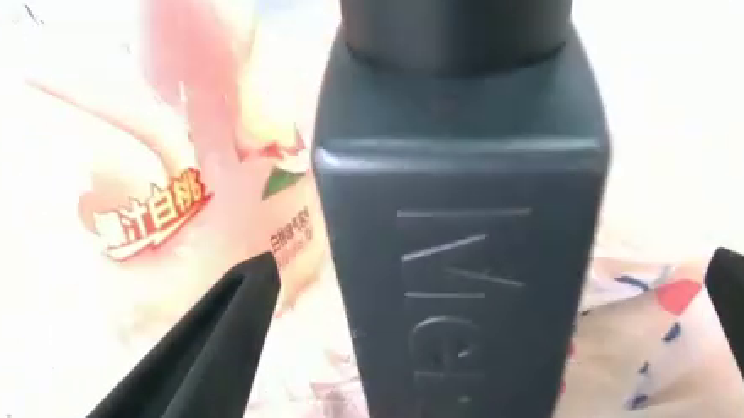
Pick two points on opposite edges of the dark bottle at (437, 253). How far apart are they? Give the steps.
Physical span ≈ 2.9 cm
Opposite edges: (333, 253), (589, 253)
Apparent span = 589 - 333 = 256 px
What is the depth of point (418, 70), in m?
0.062
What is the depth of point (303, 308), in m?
0.160
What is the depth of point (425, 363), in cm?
8.0
